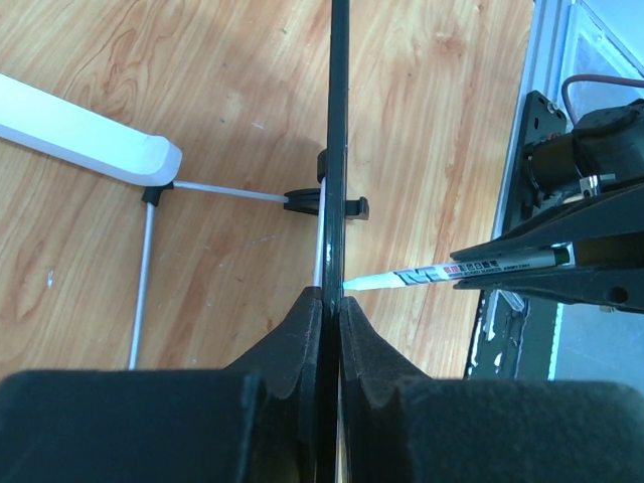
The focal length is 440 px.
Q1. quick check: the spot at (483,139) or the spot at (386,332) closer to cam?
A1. spot at (386,332)

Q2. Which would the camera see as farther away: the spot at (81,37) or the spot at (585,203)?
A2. spot at (81,37)

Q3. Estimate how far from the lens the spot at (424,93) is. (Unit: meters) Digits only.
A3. 0.440

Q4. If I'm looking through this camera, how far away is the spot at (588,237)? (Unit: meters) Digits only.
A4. 0.204

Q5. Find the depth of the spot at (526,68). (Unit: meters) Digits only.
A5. 0.533

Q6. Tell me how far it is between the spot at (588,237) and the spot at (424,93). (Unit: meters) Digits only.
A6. 0.280

